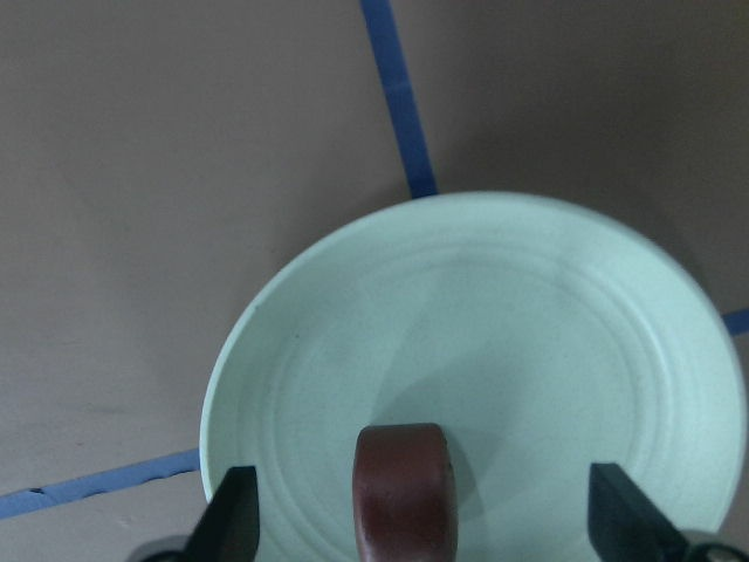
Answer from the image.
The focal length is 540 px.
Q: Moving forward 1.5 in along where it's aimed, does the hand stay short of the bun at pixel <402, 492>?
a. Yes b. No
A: b
